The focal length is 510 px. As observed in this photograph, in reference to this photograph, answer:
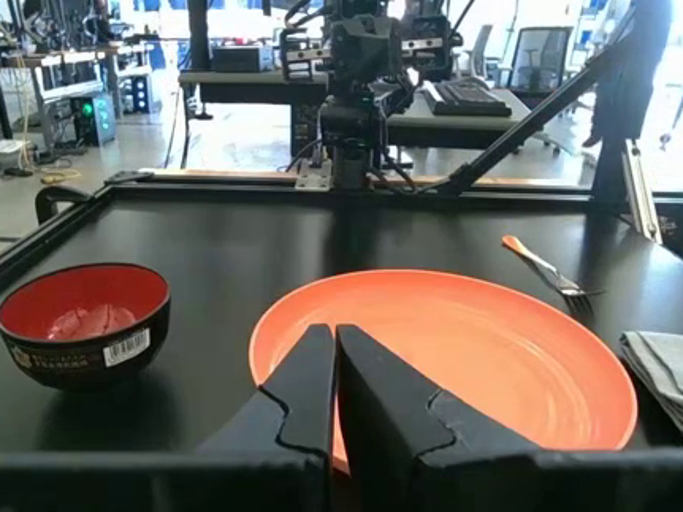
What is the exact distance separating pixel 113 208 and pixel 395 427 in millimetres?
741

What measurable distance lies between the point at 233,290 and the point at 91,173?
361.2cm

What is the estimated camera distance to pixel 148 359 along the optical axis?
1.113ft

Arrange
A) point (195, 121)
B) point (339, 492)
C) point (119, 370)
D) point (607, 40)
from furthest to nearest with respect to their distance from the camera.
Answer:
point (195, 121), point (607, 40), point (119, 370), point (339, 492)

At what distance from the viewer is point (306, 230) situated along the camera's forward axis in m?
0.658

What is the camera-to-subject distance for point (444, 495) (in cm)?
5.2

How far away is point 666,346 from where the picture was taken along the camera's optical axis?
409 millimetres

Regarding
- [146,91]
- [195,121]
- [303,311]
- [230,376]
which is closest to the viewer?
[230,376]

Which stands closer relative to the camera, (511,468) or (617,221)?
(511,468)

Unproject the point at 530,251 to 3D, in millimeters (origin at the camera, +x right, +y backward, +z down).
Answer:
(215, -613, -5)

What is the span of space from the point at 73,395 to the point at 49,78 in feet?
15.284

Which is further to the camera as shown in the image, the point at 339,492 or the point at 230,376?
the point at 230,376

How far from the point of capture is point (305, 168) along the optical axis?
0.859 m

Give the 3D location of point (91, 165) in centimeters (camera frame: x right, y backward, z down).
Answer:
(-194.2, -379.6, -70.2)

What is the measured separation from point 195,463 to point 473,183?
770 mm

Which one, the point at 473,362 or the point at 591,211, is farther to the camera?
the point at 591,211

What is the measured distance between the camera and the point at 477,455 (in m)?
0.057

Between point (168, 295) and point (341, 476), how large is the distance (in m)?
0.167

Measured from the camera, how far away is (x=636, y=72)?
711mm

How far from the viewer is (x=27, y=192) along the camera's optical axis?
135.01 inches

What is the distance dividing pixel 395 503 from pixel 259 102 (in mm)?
1155

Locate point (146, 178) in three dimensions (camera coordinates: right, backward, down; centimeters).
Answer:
(-32.0, -81.2, -12.7)

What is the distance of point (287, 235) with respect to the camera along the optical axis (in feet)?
2.097
